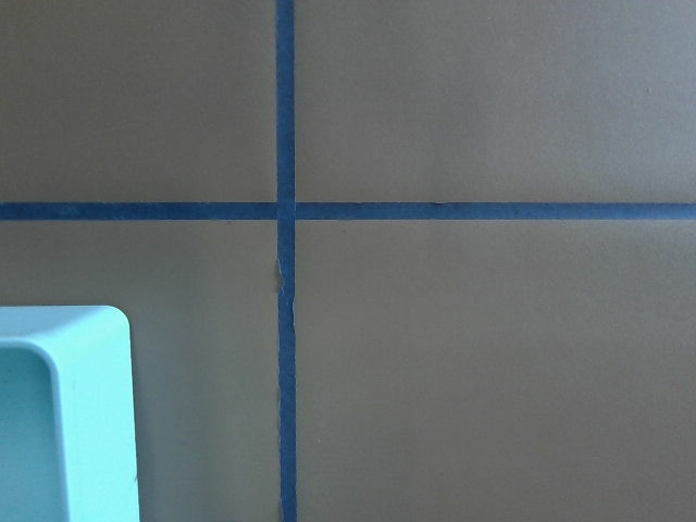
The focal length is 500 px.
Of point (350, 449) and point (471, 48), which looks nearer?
point (471, 48)

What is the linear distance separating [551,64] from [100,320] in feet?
0.93

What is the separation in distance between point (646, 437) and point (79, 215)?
0.37m

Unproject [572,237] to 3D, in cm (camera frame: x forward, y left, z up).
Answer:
(30.6, -13.6, 1.3)

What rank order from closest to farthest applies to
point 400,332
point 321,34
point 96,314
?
point 96,314, point 321,34, point 400,332

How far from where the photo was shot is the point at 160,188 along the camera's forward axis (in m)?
0.28

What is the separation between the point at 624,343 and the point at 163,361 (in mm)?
283

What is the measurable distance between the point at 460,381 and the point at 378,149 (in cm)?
14.9

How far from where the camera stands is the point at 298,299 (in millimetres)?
296

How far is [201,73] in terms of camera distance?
0.28 metres

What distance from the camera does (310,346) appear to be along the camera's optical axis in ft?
0.98

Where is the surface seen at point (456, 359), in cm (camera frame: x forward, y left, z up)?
(30.8, -6.6, -6.1)

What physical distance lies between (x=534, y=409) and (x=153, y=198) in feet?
0.86

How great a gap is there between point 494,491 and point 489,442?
0.109ft

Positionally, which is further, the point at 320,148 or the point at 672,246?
the point at 672,246

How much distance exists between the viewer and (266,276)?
0.960ft

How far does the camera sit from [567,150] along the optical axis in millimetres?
299

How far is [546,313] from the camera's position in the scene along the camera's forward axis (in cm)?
31.0

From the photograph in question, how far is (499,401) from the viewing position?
31.4cm

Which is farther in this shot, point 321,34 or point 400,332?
point 400,332

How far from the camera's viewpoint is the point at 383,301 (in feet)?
0.98

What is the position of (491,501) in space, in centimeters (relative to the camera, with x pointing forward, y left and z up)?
(32.2, -9.1, -15.5)

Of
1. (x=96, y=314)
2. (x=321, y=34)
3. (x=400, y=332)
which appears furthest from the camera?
(x=400, y=332)
